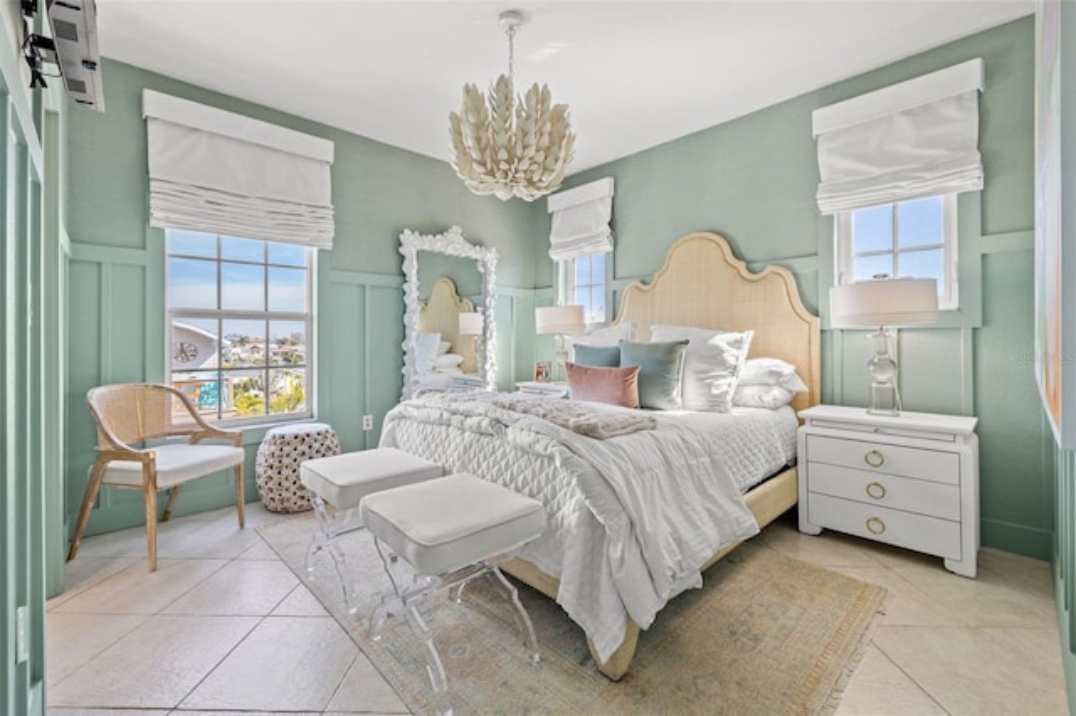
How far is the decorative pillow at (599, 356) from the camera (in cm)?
315.8
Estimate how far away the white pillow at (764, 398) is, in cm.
295.3
